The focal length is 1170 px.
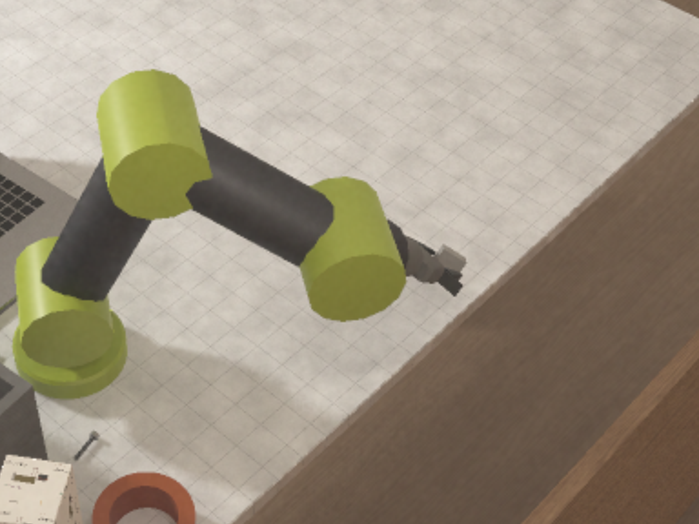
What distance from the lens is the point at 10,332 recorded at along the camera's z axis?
1.465 metres

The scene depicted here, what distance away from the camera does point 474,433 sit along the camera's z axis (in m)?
2.551

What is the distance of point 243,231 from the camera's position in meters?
1.236

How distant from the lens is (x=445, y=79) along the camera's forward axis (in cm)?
187.4

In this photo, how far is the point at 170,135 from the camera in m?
1.161

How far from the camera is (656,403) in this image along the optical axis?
1237mm
